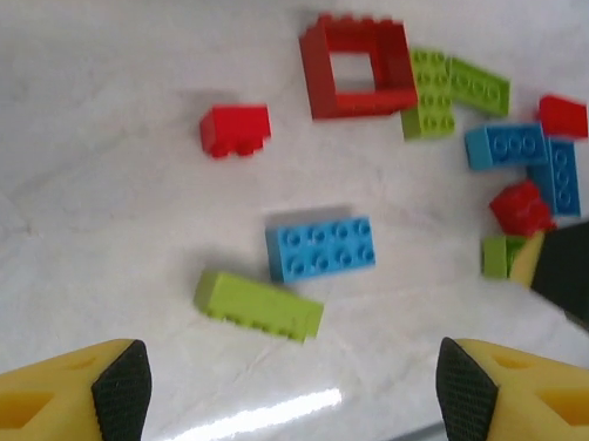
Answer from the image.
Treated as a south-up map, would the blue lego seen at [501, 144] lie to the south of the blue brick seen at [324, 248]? yes
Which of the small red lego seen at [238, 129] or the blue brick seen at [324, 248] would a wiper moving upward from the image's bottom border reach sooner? the blue brick
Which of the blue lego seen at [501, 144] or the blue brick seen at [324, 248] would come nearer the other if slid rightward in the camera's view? the blue brick
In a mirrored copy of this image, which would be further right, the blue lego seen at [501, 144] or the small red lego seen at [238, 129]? the small red lego
